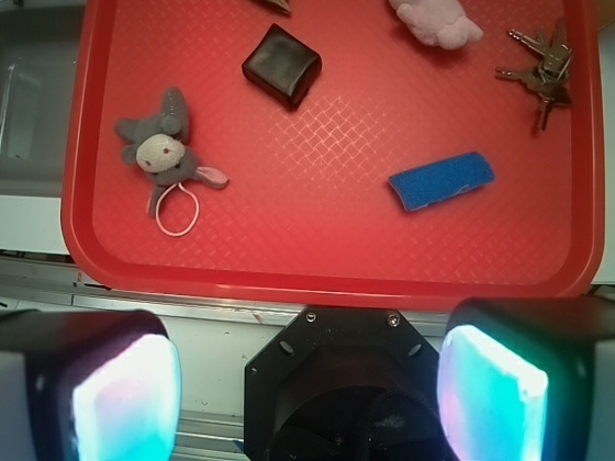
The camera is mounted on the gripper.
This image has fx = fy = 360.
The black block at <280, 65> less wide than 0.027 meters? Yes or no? No
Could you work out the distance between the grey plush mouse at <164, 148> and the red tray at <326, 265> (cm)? Estimated: 14.9 centimeters.
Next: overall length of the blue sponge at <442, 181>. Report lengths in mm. close to 74 millimeters
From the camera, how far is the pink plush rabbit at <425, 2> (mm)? Around 259 millimeters.
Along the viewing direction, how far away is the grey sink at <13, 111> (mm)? 299 millimeters or so.
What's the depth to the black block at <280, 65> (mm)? Maybe 268 millimeters.
